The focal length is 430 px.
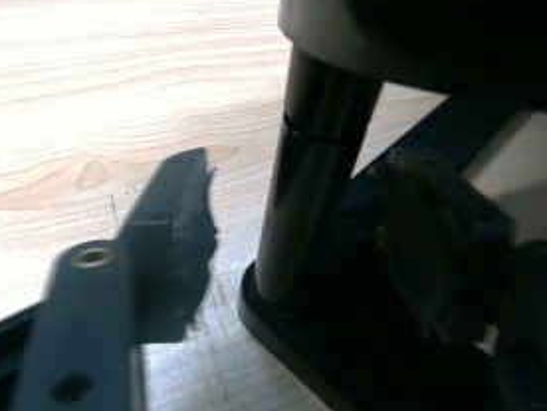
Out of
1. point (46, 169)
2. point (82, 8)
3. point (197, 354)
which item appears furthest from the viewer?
point (82, 8)

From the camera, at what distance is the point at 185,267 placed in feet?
0.258

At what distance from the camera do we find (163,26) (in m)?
0.234

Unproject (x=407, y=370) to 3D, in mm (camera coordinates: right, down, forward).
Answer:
(31, 38, 101)

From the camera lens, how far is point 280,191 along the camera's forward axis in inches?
3.50

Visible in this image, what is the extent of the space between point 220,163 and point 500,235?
0.388ft

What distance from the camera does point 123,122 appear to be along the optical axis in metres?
0.182

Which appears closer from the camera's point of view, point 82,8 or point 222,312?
point 222,312

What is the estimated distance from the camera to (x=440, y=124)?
197 mm

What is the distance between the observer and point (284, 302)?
10.6cm

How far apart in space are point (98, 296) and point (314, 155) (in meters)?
0.043

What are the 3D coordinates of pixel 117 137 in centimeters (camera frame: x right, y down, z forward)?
(-6.4, -2.8, 17.6)

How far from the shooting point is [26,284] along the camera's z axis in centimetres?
13.2

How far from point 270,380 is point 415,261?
6.1 centimetres

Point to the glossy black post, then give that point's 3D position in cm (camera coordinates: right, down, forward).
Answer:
[316,183], at (0.8, -0.4, 8.3)

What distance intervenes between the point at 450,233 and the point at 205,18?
214 millimetres

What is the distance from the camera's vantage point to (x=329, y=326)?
0.353 ft

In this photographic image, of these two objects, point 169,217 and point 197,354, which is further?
point 197,354
